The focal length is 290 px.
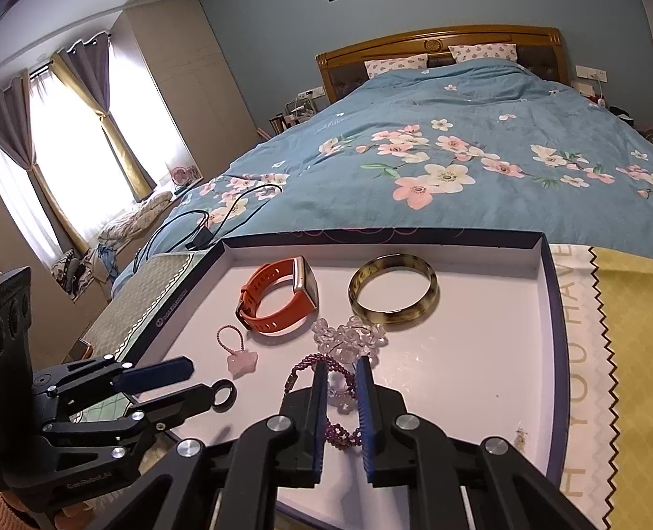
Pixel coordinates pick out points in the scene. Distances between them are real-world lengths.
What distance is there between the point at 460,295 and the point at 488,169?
386 millimetres

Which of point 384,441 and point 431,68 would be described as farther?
point 431,68

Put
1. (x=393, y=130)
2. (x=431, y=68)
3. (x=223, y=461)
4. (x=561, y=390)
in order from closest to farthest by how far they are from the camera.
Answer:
(x=223, y=461) → (x=561, y=390) → (x=393, y=130) → (x=431, y=68)

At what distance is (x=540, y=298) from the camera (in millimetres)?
147

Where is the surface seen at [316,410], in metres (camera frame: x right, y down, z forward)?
(-0.004, 0.045, 0.083)

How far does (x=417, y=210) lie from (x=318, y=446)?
369 mm

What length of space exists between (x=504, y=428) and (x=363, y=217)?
1.163ft

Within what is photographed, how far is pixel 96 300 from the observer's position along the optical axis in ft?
5.064

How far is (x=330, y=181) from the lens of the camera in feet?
1.696

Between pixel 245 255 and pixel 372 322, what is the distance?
170 millimetres

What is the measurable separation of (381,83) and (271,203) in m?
1.477

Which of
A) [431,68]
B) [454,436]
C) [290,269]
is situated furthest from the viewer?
[431,68]

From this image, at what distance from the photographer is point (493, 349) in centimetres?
13.9

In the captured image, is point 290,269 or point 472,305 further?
point 290,269

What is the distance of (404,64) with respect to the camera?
1529mm

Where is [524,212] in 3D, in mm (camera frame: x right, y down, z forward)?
(264, -79, 323)

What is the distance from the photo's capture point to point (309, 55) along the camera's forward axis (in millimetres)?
1963

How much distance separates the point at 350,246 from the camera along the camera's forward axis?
0.233 m

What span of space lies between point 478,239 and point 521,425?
12.3 centimetres

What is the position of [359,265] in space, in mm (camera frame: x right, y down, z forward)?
(26, 0, 231)

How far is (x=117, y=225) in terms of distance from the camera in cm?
177.5

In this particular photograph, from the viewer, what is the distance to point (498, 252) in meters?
0.174

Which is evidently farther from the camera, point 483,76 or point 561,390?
point 483,76
